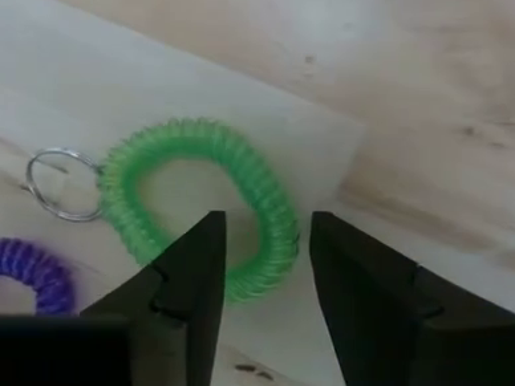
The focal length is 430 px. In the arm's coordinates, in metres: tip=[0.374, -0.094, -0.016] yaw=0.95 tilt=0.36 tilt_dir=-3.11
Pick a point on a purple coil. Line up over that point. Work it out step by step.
Purple coil: pixel (3, 279)
Where the gripper would land: (269, 227)
Gap right in the image ≈ -0.075 m
Gap up in the image ≈ -0.018 m
Image right, in the arm's axes = (cos(yaw), sin(yaw)) = (cos(0.95), sin(0.95)) = (0.582, 0.813)
Image up, in the arm's axes = (-sin(yaw), cos(yaw)) = (-0.813, 0.582)
Move = gap right × image right + gap up × image up = -0.075 × (0.582, 0.813) + (-0.018) × (-0.813, 0.582) = (-0.029, -0.071) m
New position = tip + move = (0.374, -0.094) + (-0.029, -0.071) = (0.345, -0.165) m
Distance to move = √((-0.029)² + (-0.071)²) = 0.077 m
Lined up before the move (within 0.02 m)? 0.077 ≥ 0.02, so no
